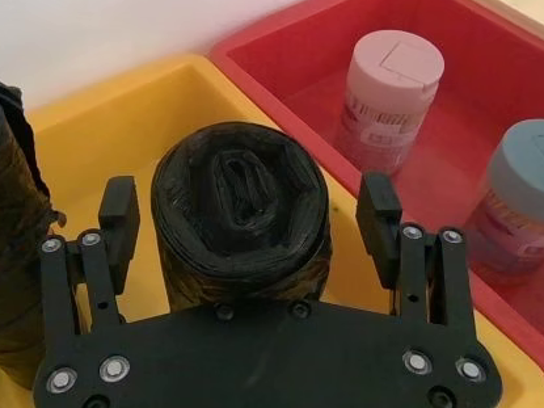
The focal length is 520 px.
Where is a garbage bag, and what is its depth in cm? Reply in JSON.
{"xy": [239, 192], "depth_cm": 13.9}
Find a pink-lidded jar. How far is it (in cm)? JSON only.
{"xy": [396, 70], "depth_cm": 28.2}
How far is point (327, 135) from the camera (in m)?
0.36
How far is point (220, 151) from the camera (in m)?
0.15
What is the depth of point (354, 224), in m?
0.23
